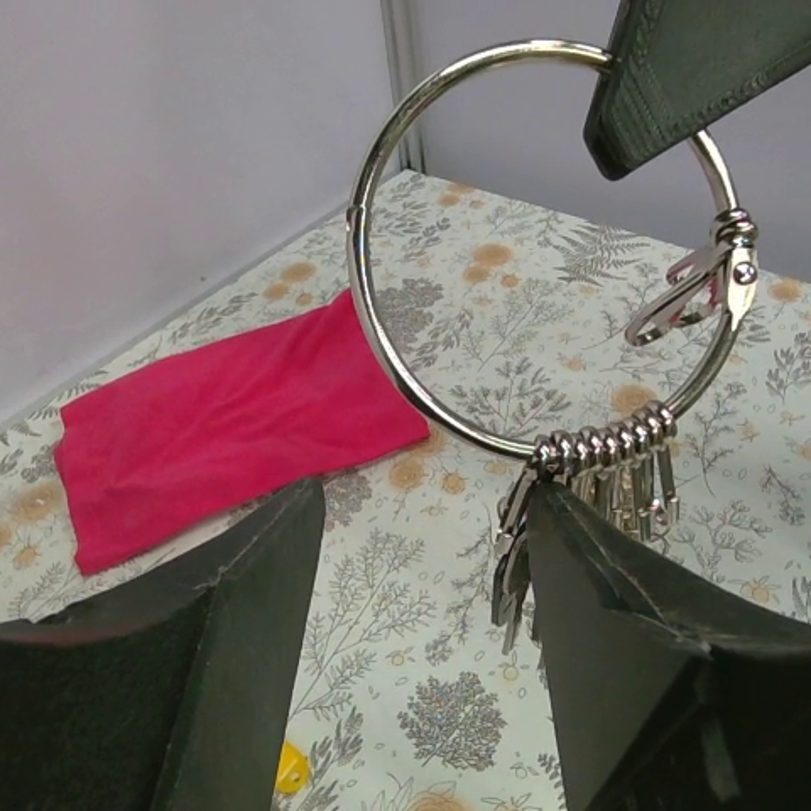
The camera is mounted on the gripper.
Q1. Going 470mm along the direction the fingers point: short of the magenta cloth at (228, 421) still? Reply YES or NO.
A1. NO

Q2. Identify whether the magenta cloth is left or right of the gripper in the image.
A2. left

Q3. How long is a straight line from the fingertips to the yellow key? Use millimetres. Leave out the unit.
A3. 304

